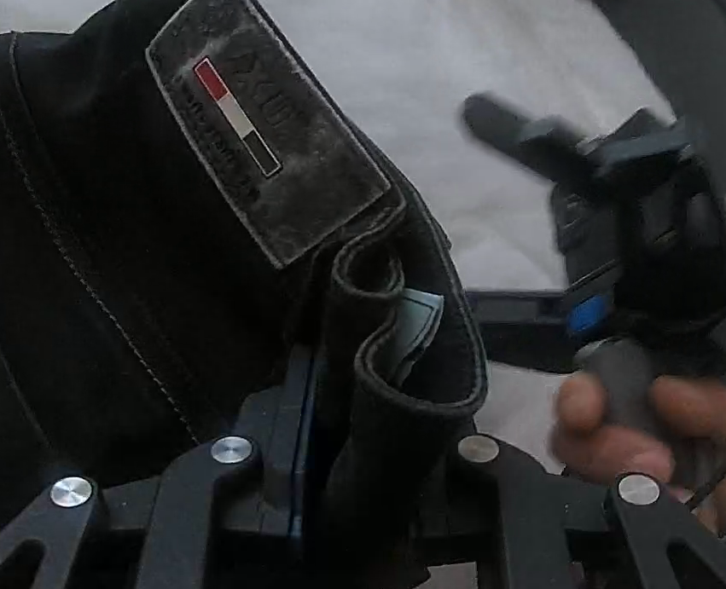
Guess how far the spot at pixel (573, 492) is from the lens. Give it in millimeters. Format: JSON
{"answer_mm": 75}

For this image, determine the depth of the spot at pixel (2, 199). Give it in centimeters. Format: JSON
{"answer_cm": 15.3}

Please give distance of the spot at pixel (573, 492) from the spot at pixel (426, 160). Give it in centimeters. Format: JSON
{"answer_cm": 46.4}

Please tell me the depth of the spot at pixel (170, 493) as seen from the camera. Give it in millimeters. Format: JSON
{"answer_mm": 71}

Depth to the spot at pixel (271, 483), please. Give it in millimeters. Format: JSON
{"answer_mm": 78}

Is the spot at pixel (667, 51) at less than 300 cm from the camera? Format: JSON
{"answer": true}

